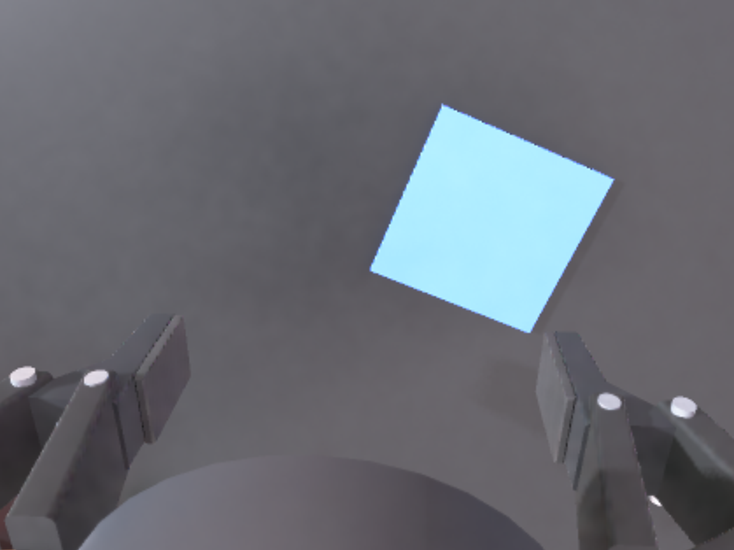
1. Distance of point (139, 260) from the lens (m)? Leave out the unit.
0.210
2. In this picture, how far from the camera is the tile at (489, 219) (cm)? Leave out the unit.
19.5
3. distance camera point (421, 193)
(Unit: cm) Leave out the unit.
19.3
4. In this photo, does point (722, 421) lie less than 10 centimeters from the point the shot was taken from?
No.
